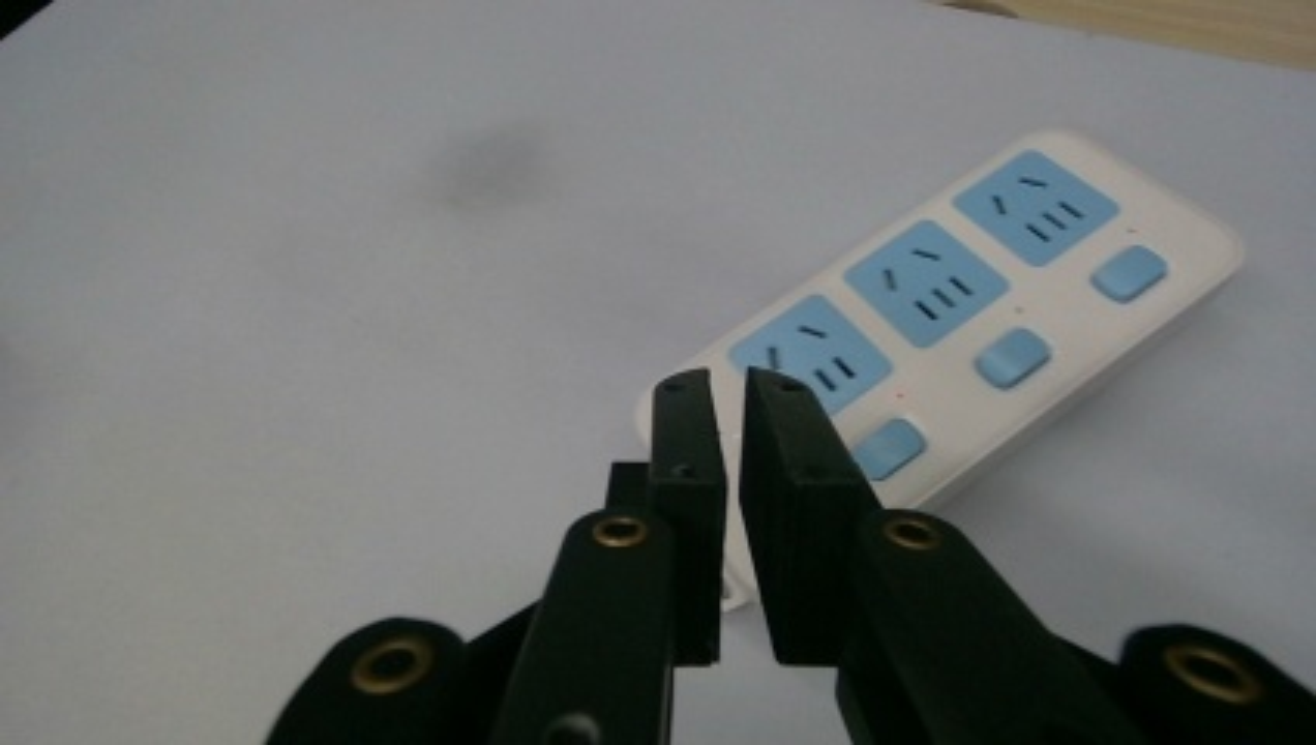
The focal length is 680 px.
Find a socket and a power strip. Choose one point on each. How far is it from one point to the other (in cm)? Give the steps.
Socket: at (926, 280), depth ≈ 19.3 cm
Power strip: at (976, 318), depth ≈ 18.4 cm
Difference across the image ≈ 1.5 cm
Depth difference = 19.3 - 18.4 = 0.9 cm
Straight-line distance = √(difference across the image² + depth difference²) = √(1.5² + 0.9²) = 1.7 cm
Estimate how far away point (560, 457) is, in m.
0.221
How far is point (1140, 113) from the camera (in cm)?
24.1
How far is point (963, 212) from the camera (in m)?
0.201
